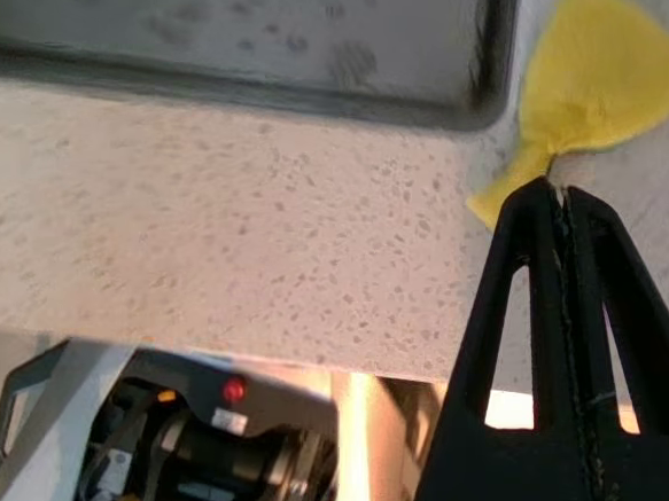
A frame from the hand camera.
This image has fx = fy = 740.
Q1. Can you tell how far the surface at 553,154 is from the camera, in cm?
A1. 26.7 centimetres

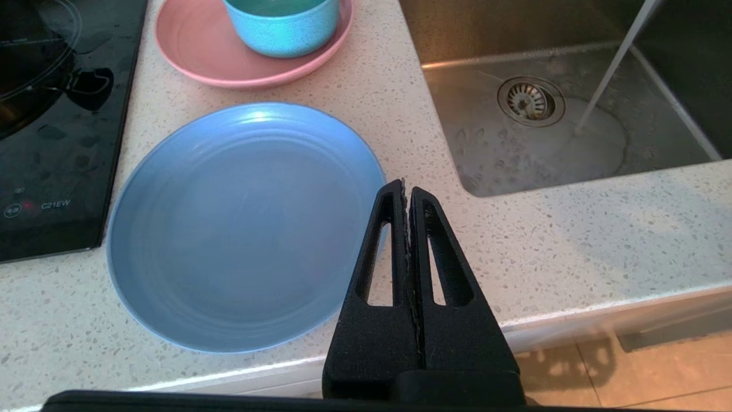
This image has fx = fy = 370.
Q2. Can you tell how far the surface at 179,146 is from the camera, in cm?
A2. 31.3 centimetres

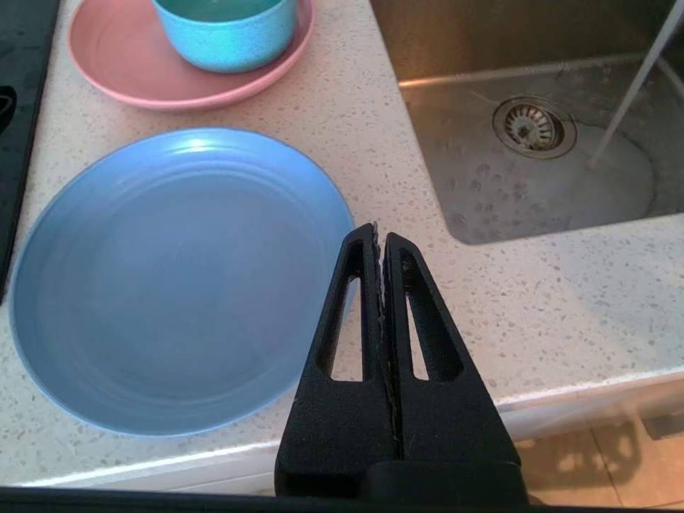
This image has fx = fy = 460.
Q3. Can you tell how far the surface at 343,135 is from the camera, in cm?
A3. 36.1 centimetres

